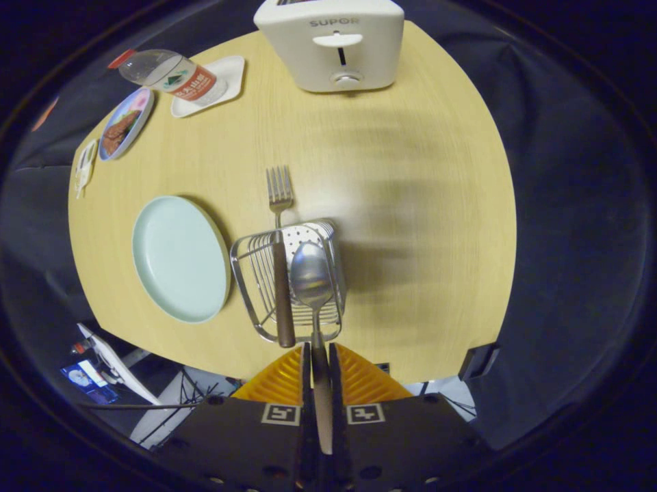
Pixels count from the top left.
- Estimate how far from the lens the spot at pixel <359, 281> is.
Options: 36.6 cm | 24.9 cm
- 24.9 cm
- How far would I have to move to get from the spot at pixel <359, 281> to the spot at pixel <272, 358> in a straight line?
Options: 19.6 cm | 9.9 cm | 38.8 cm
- 19.6 cm
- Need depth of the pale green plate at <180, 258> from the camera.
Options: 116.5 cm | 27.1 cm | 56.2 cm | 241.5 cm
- 27.1 cm
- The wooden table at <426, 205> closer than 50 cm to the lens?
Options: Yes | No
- Yes
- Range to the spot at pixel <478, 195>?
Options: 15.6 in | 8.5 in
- 8.5 in
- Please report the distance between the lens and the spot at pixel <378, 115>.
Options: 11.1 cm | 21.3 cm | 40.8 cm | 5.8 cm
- 21.3 cm
